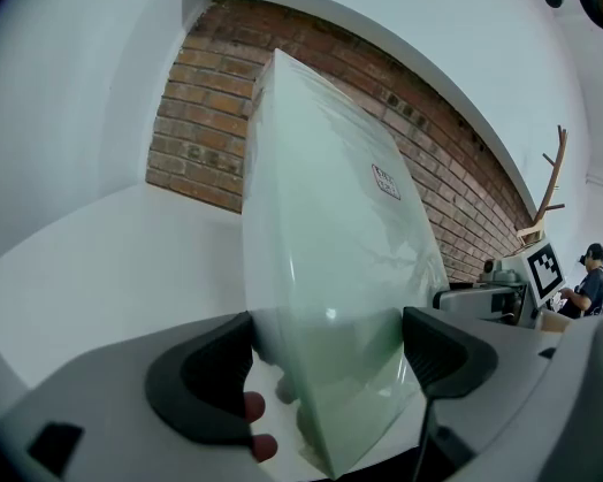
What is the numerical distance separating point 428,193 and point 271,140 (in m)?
0.723

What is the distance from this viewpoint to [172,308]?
0.959 feet

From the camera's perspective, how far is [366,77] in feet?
1.279

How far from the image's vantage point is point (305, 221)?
0.326 feet

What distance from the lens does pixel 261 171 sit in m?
0.106

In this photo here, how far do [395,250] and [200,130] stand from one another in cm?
61.3

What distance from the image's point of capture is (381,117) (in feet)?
1.481

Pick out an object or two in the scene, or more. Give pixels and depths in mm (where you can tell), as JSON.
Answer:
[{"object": "sheet", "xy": [326, 226], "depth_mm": 104}, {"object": "wooden coat stand", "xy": [557, 169]}, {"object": "tabletop", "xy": [84, 260]}]

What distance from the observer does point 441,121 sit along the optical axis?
44.2cm

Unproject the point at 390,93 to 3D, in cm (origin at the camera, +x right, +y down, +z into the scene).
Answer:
(27.8, -48.4, 41.0)

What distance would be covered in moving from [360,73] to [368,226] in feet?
1.934

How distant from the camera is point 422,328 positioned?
0.086 metres

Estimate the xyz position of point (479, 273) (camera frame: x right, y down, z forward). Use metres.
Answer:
(1.223, 0.251, 0.844)

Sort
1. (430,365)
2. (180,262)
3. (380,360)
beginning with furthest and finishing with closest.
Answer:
(180,262)
(380,360)
(430,365)

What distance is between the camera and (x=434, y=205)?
1.973 feet

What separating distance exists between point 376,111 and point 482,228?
89.8 centimetres

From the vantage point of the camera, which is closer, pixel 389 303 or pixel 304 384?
pixel 304 384

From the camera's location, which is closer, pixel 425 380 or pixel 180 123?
pixel 425 380
